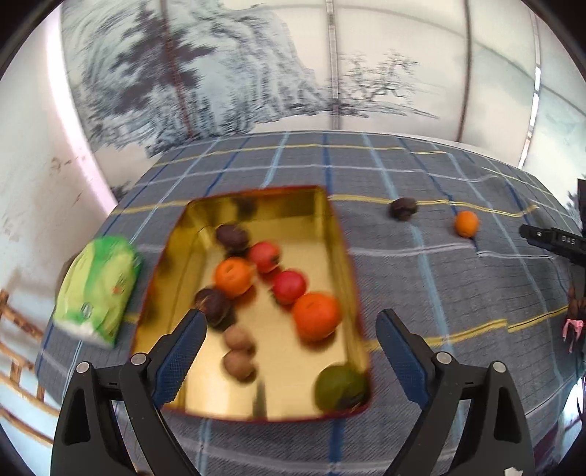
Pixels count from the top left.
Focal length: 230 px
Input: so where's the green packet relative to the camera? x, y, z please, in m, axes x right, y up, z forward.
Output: [-0.214, -0.033, 0.184]
